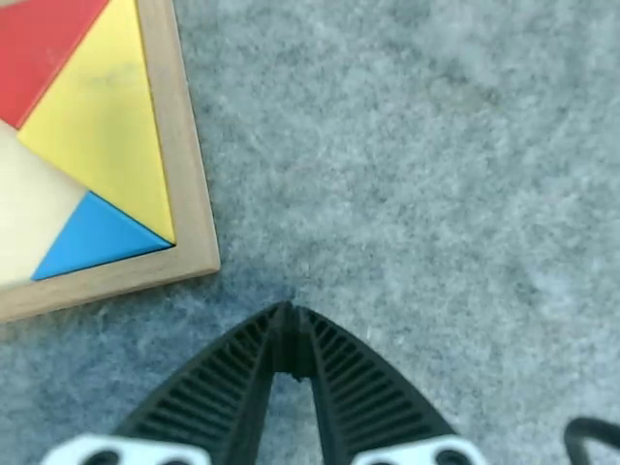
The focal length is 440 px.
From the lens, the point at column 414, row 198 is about 13.4 centimeters away.
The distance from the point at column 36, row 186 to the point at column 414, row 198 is 12.4 centimeters.
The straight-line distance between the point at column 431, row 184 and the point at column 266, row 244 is 5.5 centimeters.
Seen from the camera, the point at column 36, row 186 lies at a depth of 14.5 centimeters.
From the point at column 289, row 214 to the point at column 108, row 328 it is 6.9 centimeters.
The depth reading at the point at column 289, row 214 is 13.9 centimeters.
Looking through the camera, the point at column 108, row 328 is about 14.2 centimeters away.
